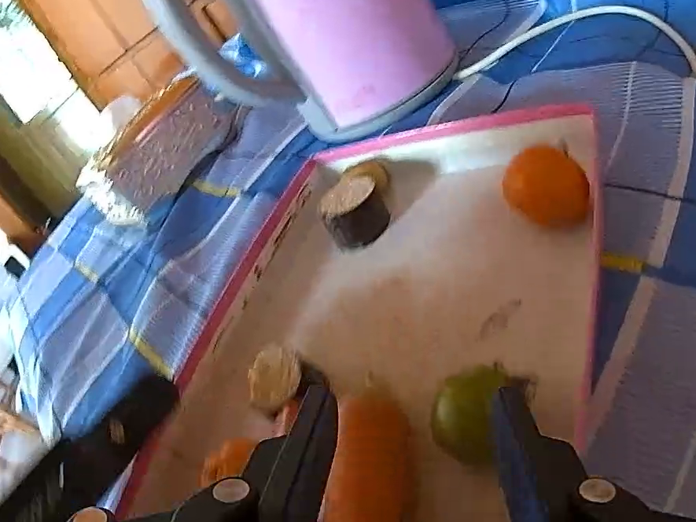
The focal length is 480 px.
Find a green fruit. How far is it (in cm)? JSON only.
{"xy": [463, 424], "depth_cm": 14.7}
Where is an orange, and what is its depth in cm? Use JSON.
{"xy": [546, 185], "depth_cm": 20.2}
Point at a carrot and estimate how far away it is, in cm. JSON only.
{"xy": [373, 499], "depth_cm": 13.5}
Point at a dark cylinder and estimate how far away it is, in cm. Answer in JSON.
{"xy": [357, 212], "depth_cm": 25.8}
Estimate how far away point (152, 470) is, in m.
0.193
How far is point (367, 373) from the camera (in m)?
0.211
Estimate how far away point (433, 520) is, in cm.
15.3
